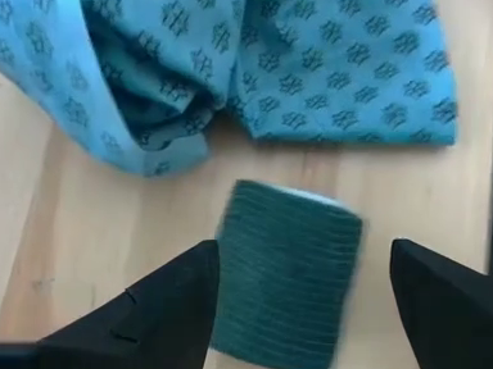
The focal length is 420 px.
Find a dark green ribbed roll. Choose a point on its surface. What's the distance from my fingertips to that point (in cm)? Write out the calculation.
Where the fingertips would meet: at (307, 254), depth ~ 11.0 cm
Dark green ribbed roll: at (285, 273), depth ~ 14.9 cm
Ahead = object depth - fingertip depth = 14.9 - 11.0 = 3.9 cm
Right of the fingertips ~ -0.4 cm
Down from the fingertips ~ 1.4 cm
Distance = sqrt(ahead**2 + right**2 + down**2) = sqrt(3.9**2 + (-0.4)**2 + 1.4**2) = 4.2 cm
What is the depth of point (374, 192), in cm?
16.7
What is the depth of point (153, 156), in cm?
13.3
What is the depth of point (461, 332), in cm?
7.4
